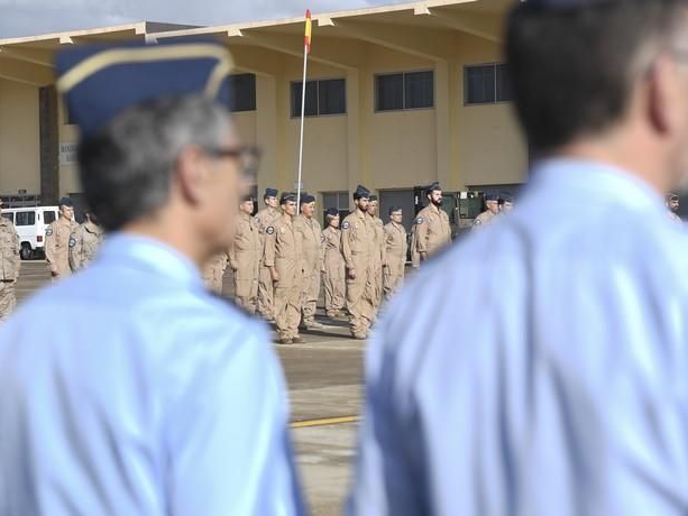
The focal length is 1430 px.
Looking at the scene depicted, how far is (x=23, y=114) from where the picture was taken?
164ft

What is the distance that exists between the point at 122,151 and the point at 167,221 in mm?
132

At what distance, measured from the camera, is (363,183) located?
136 feet

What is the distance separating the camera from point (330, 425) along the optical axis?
990 cm

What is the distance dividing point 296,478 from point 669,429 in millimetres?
818

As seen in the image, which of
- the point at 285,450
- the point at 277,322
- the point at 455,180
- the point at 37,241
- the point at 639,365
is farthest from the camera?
the point at 37,241

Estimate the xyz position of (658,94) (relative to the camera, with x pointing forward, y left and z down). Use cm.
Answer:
(175, -38, -20)

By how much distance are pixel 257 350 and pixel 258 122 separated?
41.8m

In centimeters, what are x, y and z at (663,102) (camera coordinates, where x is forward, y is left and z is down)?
(175, -39, -19)

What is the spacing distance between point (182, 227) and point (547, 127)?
0.72 metres

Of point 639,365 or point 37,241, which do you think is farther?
point 37,241

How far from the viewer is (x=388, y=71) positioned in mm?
40715

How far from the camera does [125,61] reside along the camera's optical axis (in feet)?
7.78

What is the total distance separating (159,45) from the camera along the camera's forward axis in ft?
7.90

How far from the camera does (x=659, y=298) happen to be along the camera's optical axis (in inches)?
64.2

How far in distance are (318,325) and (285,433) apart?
1808 cm

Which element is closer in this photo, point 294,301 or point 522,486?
point 522,486

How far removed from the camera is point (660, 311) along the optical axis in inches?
64.1

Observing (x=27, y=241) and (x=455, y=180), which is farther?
(x=27, y=241)

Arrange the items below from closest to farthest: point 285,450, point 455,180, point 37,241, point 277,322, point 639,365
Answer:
1. point 639,365
2. point 285,450
3. point 277,322
4. point 455,180
5. point 37,241

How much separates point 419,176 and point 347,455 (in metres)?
32.0

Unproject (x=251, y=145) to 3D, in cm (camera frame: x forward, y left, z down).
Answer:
(238, 15, -19)

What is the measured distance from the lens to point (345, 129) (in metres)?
41.6
